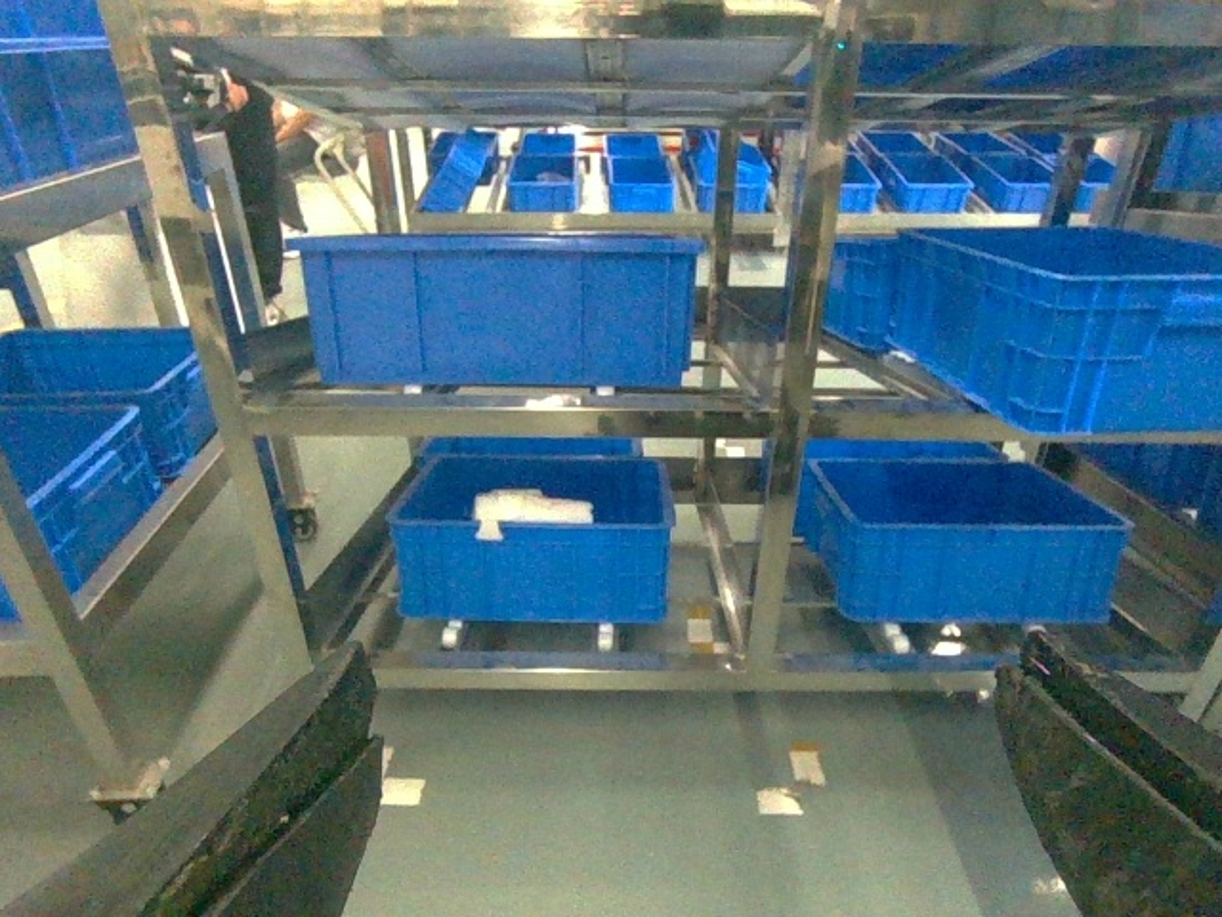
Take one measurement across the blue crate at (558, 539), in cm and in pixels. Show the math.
Actual span ≈ 40.1 cm
Edge pixels: (394, 538), (668, 541)
Span in pixels = √((668 − 394)² + (541 − 538)²) = 274 px
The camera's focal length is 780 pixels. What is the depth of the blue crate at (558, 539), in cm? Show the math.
Depth = focal length × actual span / span in pixels = 780 × 40.1 / 274 = 114.2 cm
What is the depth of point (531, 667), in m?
1.109
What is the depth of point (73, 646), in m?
0.982
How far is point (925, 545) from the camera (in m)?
1.139
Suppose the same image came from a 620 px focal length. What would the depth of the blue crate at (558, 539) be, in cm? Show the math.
Depth = focal length × actual span / span in pixels = 620 × 40.1 / 274 = 90.7 cm
